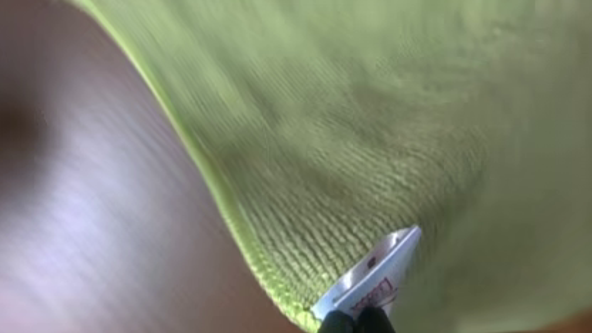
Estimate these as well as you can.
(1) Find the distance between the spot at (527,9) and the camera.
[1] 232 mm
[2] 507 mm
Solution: 1
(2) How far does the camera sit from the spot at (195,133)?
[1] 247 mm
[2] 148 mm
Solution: 1
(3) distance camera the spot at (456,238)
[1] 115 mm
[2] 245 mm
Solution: 2
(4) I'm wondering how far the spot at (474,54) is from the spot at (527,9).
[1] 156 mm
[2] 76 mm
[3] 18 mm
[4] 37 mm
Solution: 4
